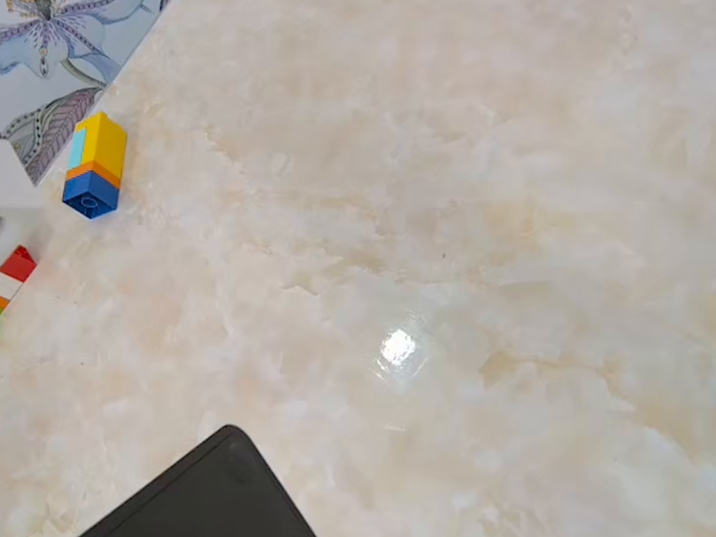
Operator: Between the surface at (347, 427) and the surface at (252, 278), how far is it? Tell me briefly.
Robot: Best guess: 125 millimetres.
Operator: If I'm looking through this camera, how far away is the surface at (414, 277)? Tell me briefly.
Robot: 353 millimetres or so.
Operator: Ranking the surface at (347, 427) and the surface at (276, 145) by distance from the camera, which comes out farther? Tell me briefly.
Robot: The surface at (276, 145), by depth.
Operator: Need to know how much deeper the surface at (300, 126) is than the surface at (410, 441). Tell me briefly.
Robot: It's 126 millimetres farther away.
